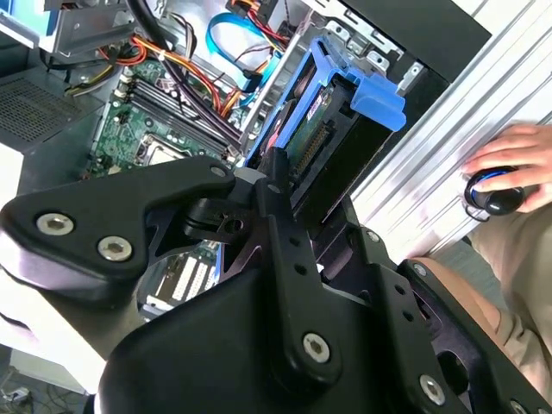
the point at [14, 32] z-depth: 237 millimeters
the point at [526, 90] vs the point at [139, 15] farther: The point at [526, 90]
more distant of the point at [465, 156] / the point at [376, 288]: The point at [465, 156]
the point at [347, 309]/the point at [211, 221] farther from lens: The point at [211, 221]
distance between the point at [376, 288] and the point at [139, 15]: 289 millimeters
straight-line distance the point at [465, 156] to the point at [526, 90]: 95 millimeters
